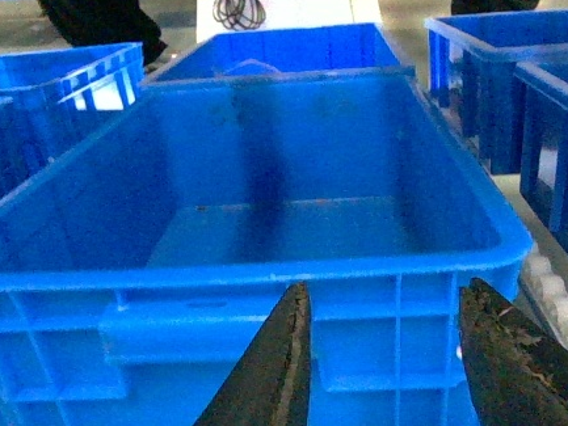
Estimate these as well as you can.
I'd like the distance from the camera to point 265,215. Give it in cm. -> 66.5
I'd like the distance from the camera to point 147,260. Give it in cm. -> 58.5
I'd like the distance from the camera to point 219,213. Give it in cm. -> 67.9
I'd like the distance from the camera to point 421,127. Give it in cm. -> 49.5
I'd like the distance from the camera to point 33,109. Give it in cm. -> 72.5
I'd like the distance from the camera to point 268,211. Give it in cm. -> 67.3
